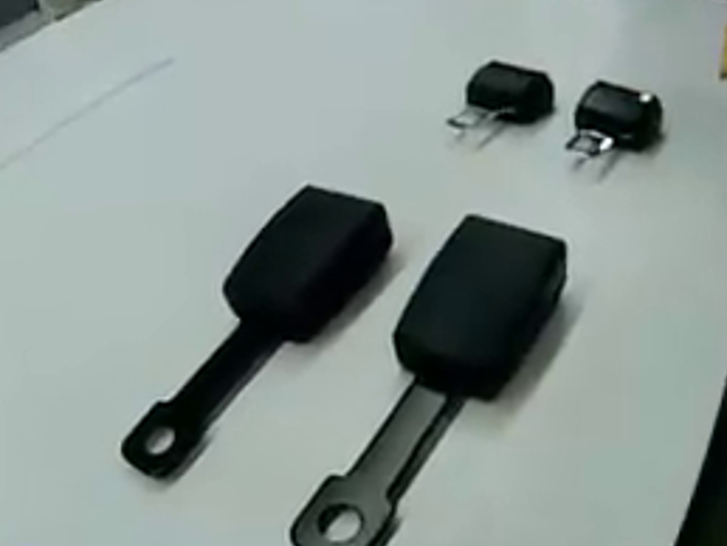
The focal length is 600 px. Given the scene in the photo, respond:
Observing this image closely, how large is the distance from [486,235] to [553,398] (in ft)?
0.24

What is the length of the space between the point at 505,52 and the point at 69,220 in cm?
36.5

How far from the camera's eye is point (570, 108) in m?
0.39

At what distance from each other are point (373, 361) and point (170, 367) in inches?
3.62

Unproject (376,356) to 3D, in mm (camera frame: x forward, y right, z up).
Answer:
(249, 5, -35)

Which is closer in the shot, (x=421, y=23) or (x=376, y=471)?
(x=376, y=471)

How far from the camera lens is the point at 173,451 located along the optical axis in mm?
219

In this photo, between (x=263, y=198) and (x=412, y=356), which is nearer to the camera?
(x=412, y=356)

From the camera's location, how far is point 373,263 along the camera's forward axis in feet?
0.92

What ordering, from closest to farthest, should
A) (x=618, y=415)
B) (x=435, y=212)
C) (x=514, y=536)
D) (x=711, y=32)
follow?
1. (x=514, y=536)
2. (x=618, y=415)
3. (x=435, y=212)
4. (x=711, y=32)

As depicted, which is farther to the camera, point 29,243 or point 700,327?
point 29,243

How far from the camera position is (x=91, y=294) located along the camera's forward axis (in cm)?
30.3

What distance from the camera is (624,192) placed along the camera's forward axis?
31.0 centimetres

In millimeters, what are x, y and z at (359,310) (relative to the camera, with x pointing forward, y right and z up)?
(270, -2, -17)

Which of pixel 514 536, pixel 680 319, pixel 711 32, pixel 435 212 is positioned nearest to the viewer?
pixel 514 536

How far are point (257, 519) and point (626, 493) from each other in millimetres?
133

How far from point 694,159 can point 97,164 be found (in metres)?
0.42

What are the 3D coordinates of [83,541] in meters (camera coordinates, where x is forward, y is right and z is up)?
(0.196, -0.109, -0.104)

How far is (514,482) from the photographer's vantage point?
19.8 cm

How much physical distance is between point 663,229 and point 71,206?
36.9cm

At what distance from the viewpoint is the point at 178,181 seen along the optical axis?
14.80 inches

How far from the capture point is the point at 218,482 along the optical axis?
213 millimetres

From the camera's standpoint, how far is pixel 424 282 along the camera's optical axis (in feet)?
0.79
